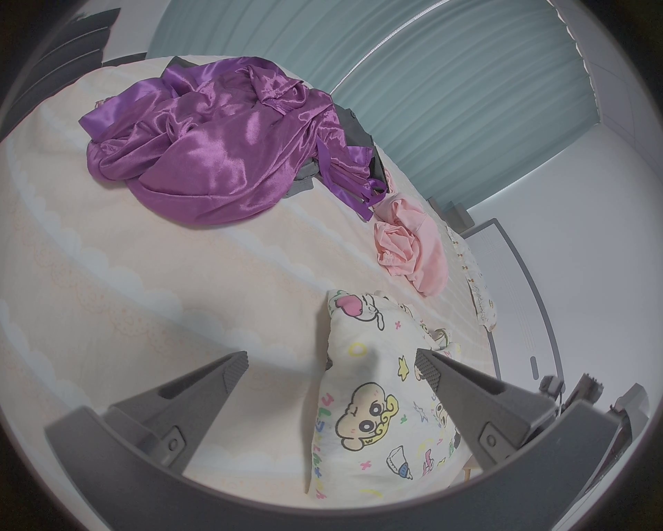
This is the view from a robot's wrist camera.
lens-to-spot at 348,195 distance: 29.0 cm
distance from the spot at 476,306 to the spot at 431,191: 118.6 cm
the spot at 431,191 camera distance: 151.8 cm
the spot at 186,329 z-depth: 8.7 cm
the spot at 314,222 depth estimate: 21.5 cm
